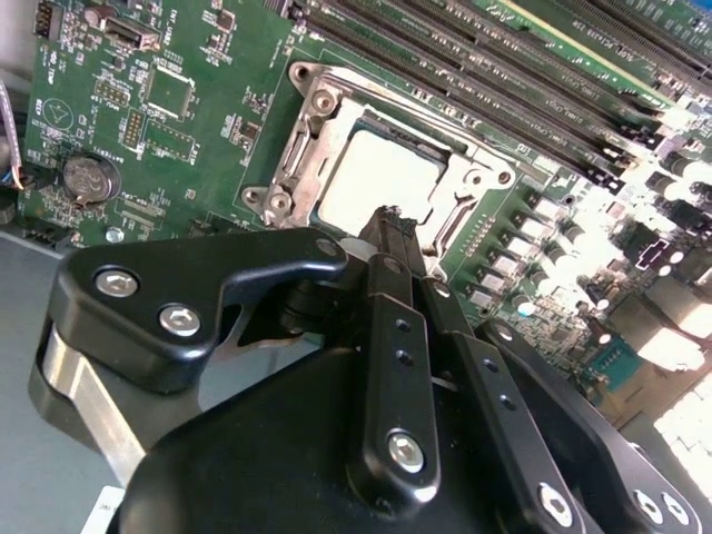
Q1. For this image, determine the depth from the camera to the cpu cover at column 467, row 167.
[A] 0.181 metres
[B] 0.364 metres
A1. A

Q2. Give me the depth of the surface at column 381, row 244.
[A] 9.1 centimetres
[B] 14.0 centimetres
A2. B

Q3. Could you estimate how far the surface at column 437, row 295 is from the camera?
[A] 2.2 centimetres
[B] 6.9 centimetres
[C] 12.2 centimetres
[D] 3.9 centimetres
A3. C

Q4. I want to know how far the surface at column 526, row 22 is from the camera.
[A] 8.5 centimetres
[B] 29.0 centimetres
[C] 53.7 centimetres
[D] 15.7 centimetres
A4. D

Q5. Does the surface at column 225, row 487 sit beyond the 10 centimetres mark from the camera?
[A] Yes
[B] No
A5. B

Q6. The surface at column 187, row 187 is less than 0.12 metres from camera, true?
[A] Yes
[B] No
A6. B

